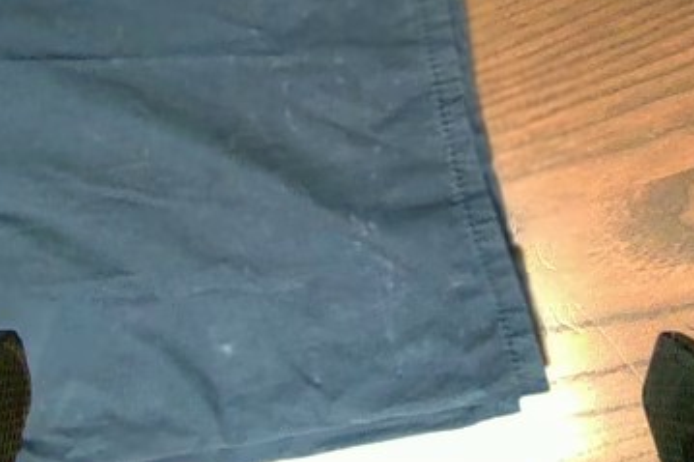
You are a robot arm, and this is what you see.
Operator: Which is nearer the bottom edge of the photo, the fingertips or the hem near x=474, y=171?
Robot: the fingertips
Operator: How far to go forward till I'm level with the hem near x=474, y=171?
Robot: 17.6cm
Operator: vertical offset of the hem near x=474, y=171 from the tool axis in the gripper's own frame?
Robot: down 5.0cm
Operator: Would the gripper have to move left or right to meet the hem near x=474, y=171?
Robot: right
